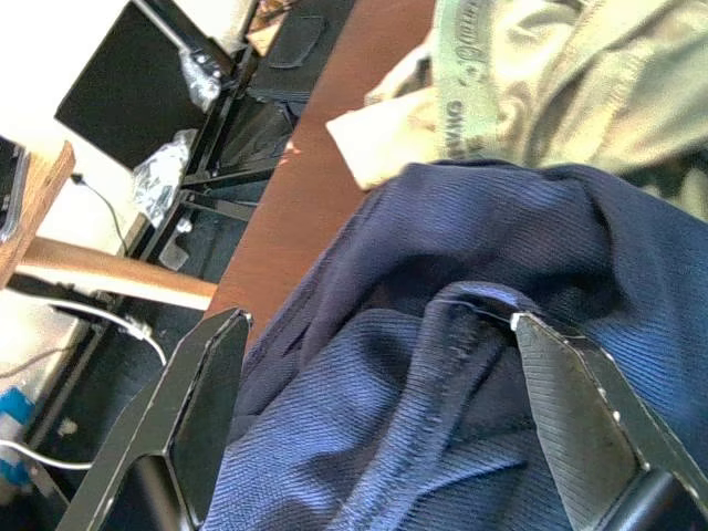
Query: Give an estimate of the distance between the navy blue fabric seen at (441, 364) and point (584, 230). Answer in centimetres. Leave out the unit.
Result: 5.4
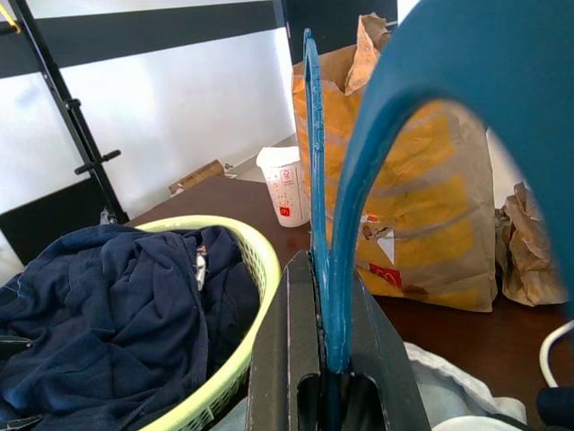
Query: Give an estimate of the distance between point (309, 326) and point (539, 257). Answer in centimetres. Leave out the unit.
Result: 33.6
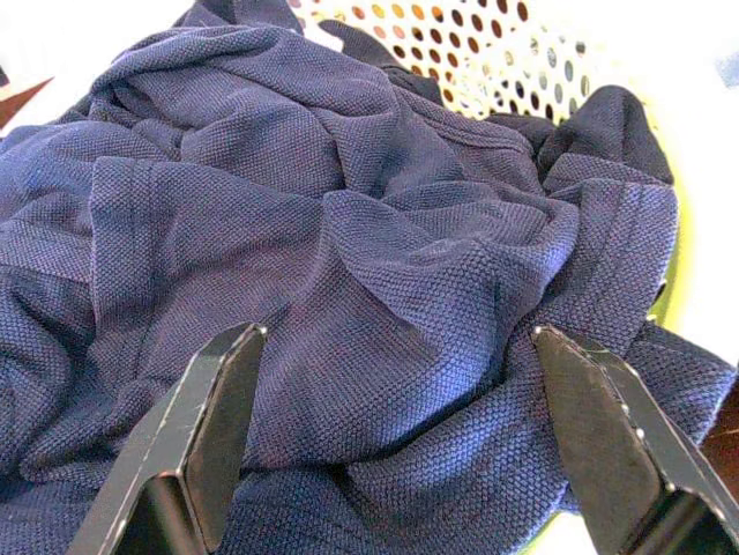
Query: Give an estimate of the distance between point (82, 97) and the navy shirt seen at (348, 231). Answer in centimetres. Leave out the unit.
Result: 14.1
